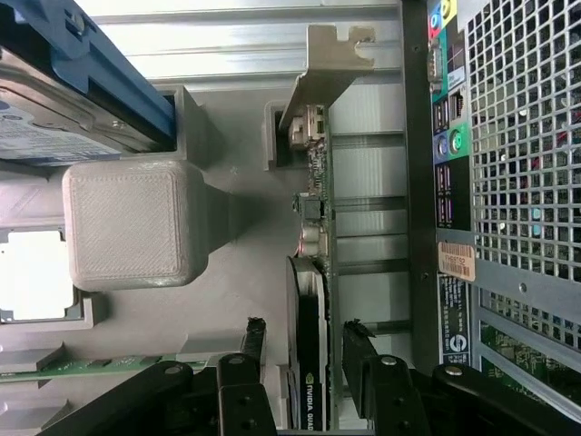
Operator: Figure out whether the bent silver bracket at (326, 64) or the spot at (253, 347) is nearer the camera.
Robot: The bent silver bracket at (326, 64).
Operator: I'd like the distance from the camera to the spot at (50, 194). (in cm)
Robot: 20.9cm.
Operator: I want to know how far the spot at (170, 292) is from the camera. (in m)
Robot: 0.217m.
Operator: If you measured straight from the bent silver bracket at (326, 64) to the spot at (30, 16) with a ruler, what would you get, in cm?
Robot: 6.7cm.
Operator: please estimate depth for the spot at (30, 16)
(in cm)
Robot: 7.2cm.
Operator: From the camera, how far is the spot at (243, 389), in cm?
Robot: 8.9cm.
